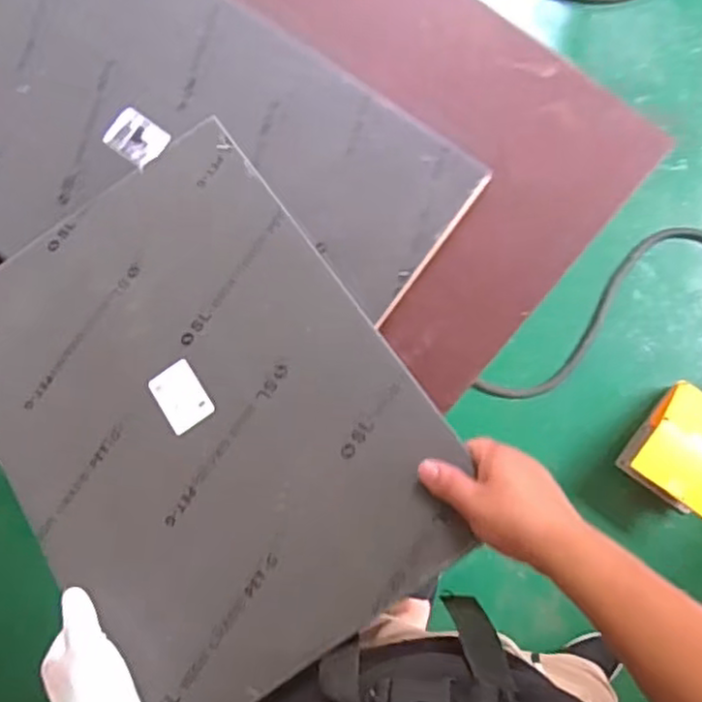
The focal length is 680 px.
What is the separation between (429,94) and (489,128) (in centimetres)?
7.4

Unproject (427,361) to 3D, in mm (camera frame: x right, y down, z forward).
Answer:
(79, 17, 719)

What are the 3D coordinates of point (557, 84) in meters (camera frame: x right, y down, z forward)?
(0.221, -0.278, 0.774)

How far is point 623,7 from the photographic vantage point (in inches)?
63.49

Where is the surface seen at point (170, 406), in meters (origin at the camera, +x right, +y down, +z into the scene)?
(-0.163, 0.054, 0.614)

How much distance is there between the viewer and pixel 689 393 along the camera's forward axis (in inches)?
52.34

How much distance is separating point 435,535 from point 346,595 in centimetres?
8.6

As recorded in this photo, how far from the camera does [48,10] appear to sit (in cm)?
81.4

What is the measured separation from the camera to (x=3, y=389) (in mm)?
652

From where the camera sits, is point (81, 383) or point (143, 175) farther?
point (143, 175)

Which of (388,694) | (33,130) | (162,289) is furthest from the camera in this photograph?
(33,130)

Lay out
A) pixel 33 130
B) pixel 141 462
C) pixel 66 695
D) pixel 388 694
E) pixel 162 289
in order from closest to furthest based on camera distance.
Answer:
pixel 388 694 → pixel 66 695 → pixel 141 462 → pixel 162 289 → pixel 33 130

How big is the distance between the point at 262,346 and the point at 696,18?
1403 millimetres

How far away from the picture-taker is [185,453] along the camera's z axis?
594 mm

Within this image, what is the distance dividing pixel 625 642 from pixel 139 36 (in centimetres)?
76.7

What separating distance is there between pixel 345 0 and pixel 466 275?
1.145 feet

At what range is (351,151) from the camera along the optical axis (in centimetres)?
75.7

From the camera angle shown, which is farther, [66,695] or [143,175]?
[143,175]

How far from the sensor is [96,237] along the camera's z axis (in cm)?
70.3

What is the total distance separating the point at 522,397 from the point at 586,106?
2.448 feet

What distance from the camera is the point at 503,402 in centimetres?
139.9

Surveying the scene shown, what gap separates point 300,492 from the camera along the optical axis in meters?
0.57
